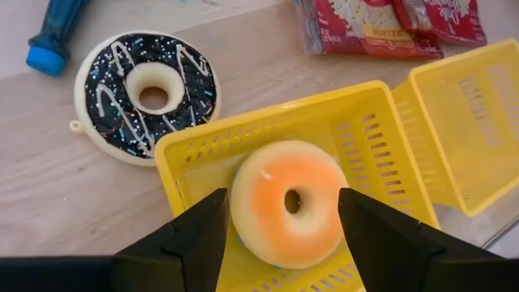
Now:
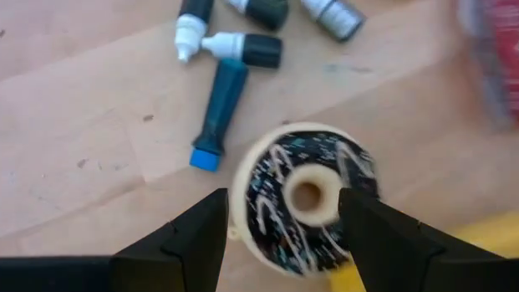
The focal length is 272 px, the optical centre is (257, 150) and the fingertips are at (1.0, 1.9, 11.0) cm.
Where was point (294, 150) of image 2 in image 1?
[136, 48]
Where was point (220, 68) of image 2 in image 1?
out of view
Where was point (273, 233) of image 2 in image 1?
[113, 118]
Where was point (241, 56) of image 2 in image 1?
out of view
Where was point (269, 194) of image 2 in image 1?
[110, 84]
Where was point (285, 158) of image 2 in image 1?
[126, 53]
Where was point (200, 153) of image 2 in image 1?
[37, 50]
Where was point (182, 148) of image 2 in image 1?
[21, 52]
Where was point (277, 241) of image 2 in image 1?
[117, 125]
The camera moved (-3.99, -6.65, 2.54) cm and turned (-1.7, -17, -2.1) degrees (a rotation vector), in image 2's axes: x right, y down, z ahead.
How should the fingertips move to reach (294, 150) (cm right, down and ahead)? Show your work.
Same point in image 1: (136, 48)
Lens distortion: small
Without the rotation = (136, 48) rotated by (1.7, 17, 2.1) degrees = (226, 44)
Parallax in y = 44 - 150 = -106 px
Pixels from centre = 44 - 150 = -106 px
Depth = (focal length × move down - pixels from centre × move ahead) / parallax = (272 × (-6.65) - (-106) × 2.54) / (-106) = (-1808.8 - (-269.24)) / (-106) = -1539.56 / (-106) = 14.5 cm
Right of the camera = (x - centre x) × depth / focal length = (294 - 257) × 14.5 / 272 = 2.0 cm
Down from the camera = (y - centre y) × depth / focal length = (150 - 150) × 14.5 / 272 = 0.0 cm
From the fingertips = (right, down, depth) - fingertips = (2.0, 0.0, 14.5) - (1.0, 1.9, 11.0) = (1.0, -1.9, 3.5) cm
Would the fingertips close on that exact spot? no
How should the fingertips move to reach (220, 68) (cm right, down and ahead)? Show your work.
Same point in image 1: out of view, so can't triangulate
Depth ≈ 16.2 cm
Right of the camera = (x - centre x) × depth / focal length = (220 - 257) × 16.2 / 272 = -2.2 cm
Down from the camera = (y - centre y) × depth / focal length = (68 - 150) × 16.2 / 272 = -4.9 cm
From the fingertips = (right, down, depth) - fingertips = (-2.2, -4.9, 16.2) - (1.0, 1.9, 11.0) = (-3.2, -6.8, 5.2) cm
Would the fingertips close on that exact spot? no
